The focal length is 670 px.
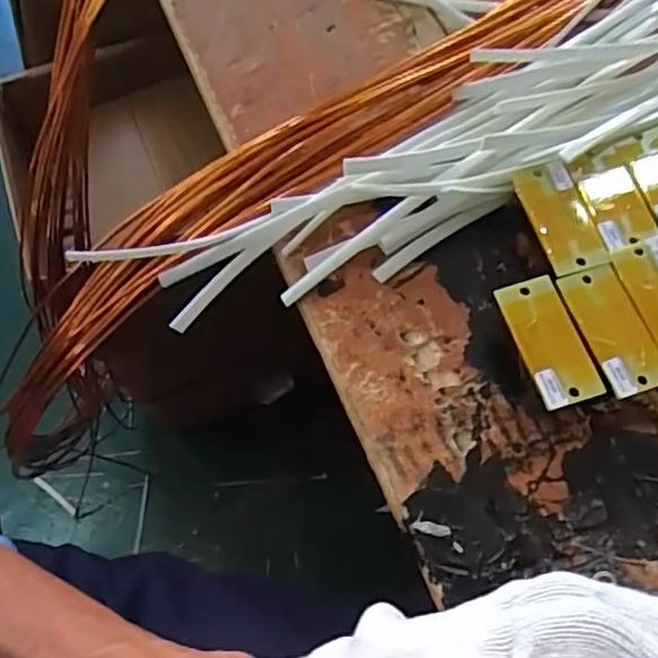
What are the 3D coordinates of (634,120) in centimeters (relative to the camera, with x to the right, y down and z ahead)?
(17.8, -12.0, 40.8)

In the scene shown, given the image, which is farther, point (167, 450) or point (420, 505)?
point (167, 450)

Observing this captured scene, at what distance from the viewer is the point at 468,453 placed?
362 millimetres

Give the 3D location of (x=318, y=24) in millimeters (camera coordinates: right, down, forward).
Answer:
(-8, -213, 491)

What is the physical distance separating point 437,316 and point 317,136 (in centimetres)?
13.4

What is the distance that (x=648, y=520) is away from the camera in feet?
1.12

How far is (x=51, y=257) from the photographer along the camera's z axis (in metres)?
0.66

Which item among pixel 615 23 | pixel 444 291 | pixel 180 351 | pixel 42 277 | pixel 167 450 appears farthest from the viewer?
pixel 167 450

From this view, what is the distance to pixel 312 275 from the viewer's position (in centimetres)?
40.4

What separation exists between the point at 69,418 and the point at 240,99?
0.56m

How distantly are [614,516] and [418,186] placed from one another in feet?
0.69

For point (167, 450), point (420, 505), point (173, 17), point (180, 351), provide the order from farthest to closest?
point (167, 450), point (180, 351), point (173, 17), point (420, 505)

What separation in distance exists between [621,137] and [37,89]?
26.42 inches

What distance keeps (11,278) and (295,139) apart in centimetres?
127.4

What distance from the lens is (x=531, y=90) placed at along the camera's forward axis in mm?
420

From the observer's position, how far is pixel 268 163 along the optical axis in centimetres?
42.9

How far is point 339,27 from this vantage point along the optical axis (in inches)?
19.16

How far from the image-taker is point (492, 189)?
0.40 m

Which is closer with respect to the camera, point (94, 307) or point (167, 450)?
point (94, 307)

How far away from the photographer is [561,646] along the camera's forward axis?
0.598ft

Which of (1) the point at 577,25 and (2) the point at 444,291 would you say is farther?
(1) the point at 577,25

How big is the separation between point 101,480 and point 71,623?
36.21 inches

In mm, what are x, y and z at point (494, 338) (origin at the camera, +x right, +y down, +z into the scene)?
(93, 6, 381)
